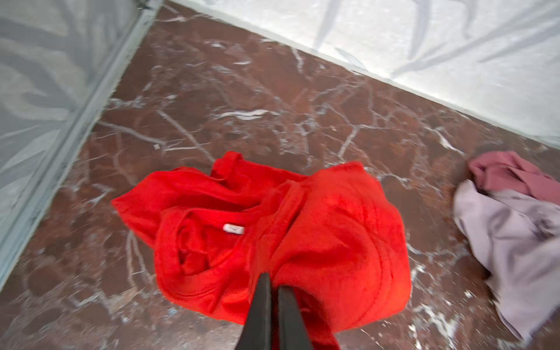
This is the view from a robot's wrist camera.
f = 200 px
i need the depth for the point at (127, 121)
0.322 m
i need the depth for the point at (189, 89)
0.360 m
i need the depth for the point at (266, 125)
0.372 m
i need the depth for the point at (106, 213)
0.283 m
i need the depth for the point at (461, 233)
0.399 m
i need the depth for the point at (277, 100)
0.393 m
